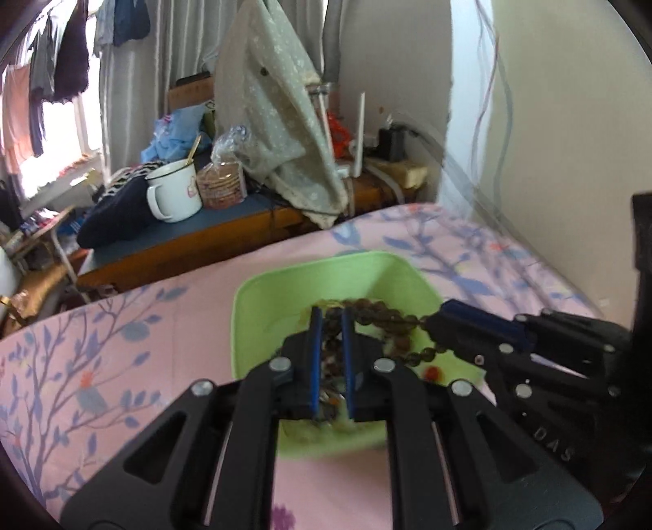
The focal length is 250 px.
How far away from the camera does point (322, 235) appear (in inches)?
14.89

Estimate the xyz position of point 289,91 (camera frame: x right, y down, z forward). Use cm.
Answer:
(-5.4, -22.3, 28.1)

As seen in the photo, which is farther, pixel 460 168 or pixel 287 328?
pixel 460 168

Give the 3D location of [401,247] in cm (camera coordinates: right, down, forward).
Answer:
(10.6, -1.5, 36.2)

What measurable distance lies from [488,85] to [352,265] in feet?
1.56

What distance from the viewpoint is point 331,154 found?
335mm

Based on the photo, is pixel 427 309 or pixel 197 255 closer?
pixel 427 309

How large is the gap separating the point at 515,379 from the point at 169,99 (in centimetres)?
149.4

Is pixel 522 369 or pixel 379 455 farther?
pixel 379 455

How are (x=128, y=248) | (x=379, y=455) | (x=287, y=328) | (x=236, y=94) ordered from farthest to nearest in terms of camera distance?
(x=236, y=94) > (x=128, y=248) > (x=287, y=328) > (x=379, y=455)

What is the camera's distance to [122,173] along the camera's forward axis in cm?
73.5

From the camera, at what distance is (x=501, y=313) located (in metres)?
0.24

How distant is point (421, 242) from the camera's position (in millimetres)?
371

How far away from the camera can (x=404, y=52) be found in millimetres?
368

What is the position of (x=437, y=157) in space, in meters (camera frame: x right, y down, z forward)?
(0.202, -0.187, 0.416)

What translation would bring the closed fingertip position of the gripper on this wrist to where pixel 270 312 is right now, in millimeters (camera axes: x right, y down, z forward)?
(-59, 20, 112)

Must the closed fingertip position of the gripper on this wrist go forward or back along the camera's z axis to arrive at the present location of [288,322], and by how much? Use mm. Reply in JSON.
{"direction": "forward", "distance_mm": 114}

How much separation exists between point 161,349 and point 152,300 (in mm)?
95

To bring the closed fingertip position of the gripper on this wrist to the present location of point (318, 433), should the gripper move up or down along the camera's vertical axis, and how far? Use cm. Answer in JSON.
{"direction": "down", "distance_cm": 9.8}

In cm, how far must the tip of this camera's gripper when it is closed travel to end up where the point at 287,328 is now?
12.1

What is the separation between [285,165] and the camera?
369mm

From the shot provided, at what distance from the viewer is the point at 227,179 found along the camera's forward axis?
0.36 meters

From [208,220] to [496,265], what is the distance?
0.45 metres

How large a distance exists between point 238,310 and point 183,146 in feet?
2.59

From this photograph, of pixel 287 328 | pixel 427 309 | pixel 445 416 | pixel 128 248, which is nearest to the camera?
pixel 445 416

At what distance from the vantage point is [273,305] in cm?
24.3

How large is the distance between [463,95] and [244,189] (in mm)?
436
